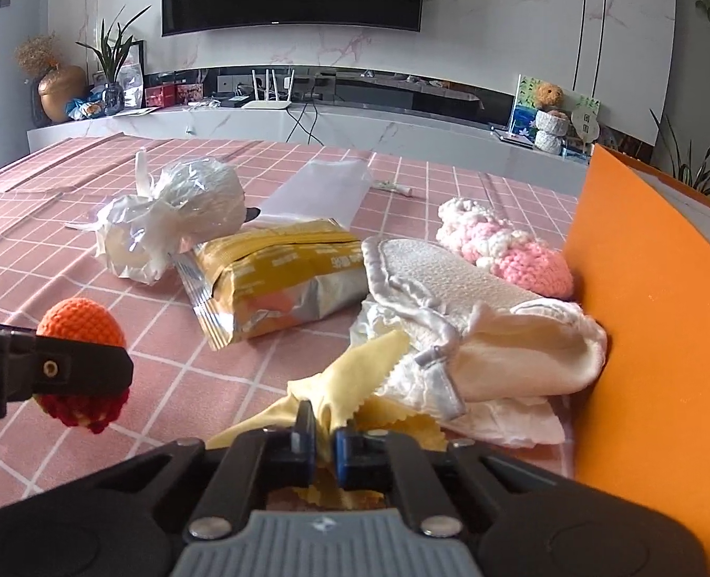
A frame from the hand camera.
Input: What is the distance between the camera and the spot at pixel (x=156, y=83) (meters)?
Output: In this image, the depth of the spot at pixel (x=156, y=83) is roughly 1.691 m.
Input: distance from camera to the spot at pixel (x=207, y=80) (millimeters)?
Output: Along the camera's viewing axis, the spot at pixel (x=207, y=80) is 1656 mm out.
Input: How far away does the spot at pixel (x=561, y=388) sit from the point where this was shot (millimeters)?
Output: The spot at pixel (x=561, y=388) sits 163 mm from the camera.
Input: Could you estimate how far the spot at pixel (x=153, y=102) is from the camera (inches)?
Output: The spot at pixel (x=153, y=102) appears at a camera distance of 65.6 in.
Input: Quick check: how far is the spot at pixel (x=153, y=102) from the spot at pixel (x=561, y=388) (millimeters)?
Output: Going straight from the spot at pixel (x=153, y=102) to the spot at pixel (x=561, y=388) covers 2130 mm.
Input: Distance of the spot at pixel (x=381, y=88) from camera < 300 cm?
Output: yes
